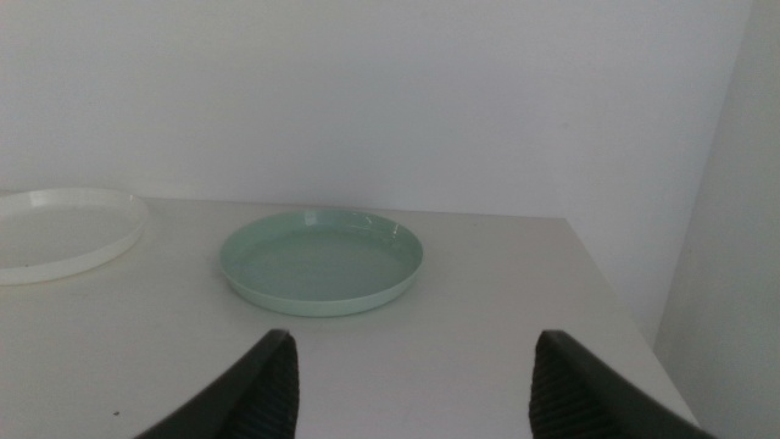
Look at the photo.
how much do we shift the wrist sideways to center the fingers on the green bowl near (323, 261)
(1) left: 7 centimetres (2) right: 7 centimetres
1
